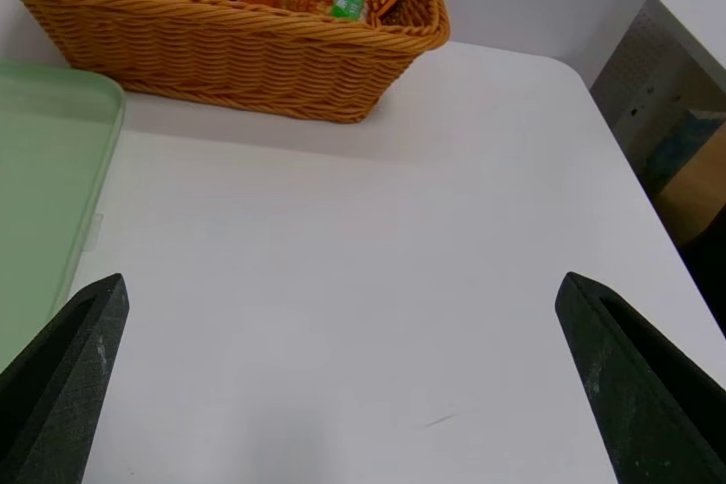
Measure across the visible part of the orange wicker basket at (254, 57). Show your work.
Real span ≈ 23.9 cm
Edge pixels: (68, 61), (412, 61)
Span in the image = 412 − 68 = 344 px
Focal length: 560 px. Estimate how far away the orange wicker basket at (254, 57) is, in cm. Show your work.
Depth = focal length × real span / span in the image = 560 × 23.9 / 344 = 38.9 cm
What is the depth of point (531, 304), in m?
0.347
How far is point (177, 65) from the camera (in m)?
0.384
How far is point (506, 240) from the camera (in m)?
0.379
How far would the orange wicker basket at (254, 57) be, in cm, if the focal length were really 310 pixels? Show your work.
Depth = focal length × real span / span in the image = 310 × 23.9 / 344 = 21.5 cm
